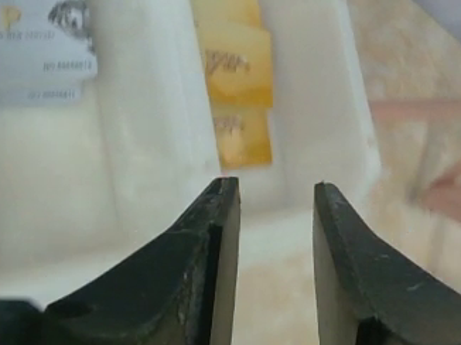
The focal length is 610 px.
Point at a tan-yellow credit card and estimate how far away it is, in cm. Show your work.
Location: (234, 44)
Edges: (234, 23), (234, 105)
Size in pixels = 105 - 23 = 82 px
Physical size: about 5.2 cm
Depth = focal length * physical size / size in pixels = 610 * 5.2 / 82 = 38.7 cm
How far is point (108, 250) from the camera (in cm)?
32.3
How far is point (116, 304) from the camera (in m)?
0.075
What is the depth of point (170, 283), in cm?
8.4
